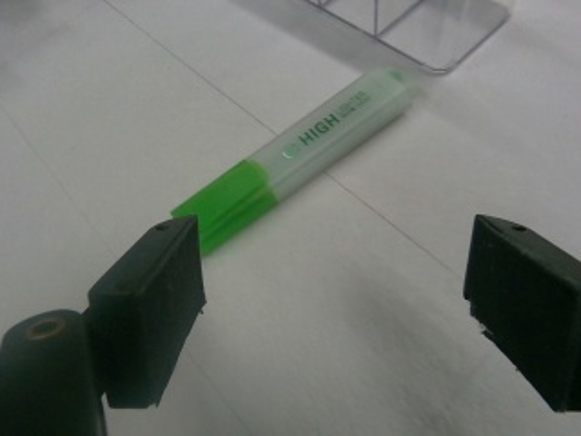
Find a highlighter and give the pixel.
(302, 158)

What's the z-distance of the surface at (271, 200) from the camera?
about 16.3 centimeters

